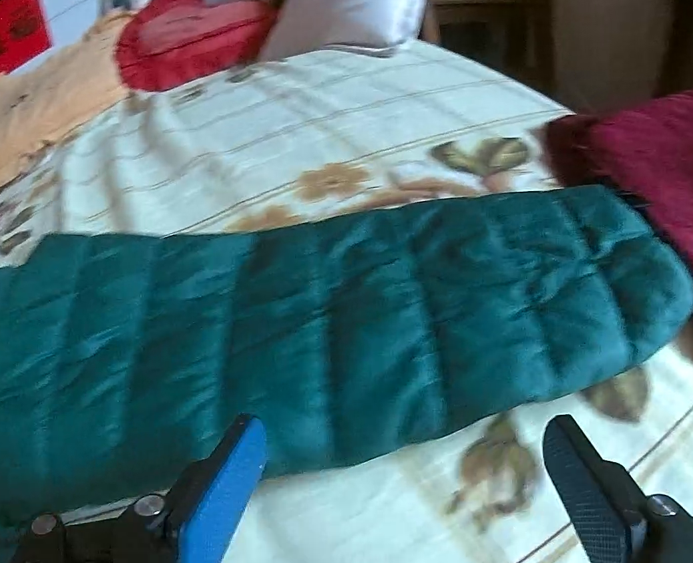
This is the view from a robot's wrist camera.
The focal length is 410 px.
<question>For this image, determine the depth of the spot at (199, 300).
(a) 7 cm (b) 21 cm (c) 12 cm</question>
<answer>b</answer>
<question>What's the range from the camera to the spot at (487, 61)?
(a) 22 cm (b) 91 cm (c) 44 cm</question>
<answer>b</answer>
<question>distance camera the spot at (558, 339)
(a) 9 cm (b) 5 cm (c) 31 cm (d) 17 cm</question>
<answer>d</answer>
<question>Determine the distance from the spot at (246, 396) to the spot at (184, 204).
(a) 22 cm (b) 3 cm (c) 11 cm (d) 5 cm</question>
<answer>a</answer>
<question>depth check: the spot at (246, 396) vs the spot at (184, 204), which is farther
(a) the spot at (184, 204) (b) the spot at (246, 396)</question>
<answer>a</answer>
